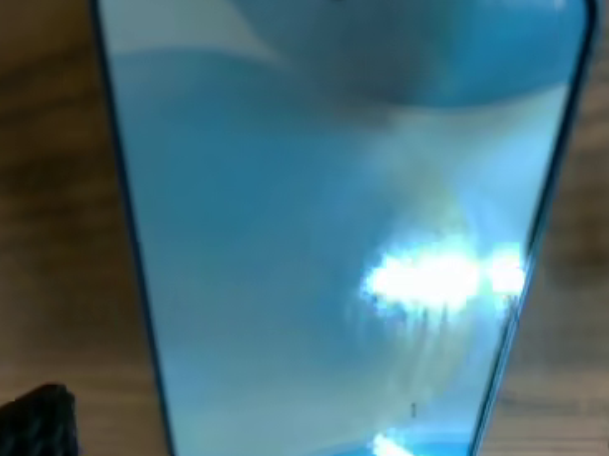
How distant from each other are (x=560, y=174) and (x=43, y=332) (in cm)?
11.8

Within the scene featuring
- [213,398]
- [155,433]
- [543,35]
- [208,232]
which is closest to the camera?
[543,35]

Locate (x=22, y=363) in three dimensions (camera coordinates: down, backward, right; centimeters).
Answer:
(3.4, -13.7, -7.0)

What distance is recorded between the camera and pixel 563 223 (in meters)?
0.100

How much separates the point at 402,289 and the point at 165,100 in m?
0.055

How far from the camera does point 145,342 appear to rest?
0.129 metres

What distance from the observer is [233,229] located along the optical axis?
0.333 feet

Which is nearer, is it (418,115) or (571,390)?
(418,115)

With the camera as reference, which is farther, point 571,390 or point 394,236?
point 571,390

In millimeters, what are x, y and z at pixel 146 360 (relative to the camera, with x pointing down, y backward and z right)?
(32, -132, -38)

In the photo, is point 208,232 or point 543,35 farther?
point 208,232

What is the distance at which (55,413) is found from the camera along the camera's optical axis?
3.60 inches

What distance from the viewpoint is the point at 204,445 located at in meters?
0.135

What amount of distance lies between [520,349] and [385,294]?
0.121 feet

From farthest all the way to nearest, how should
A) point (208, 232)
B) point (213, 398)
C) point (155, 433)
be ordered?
point (155, 433)
point (213, 398)
point (208, 232)

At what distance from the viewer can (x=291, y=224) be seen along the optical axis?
0.099m

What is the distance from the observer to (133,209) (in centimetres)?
10.4

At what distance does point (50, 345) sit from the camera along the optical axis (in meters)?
0.133

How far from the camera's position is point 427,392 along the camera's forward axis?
0.388ft

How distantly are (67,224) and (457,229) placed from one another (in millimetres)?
78

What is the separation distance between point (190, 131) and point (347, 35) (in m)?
0.031

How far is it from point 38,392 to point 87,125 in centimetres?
4.7

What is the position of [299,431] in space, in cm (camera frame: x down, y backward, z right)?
(4.8, -12.8, -0.1)
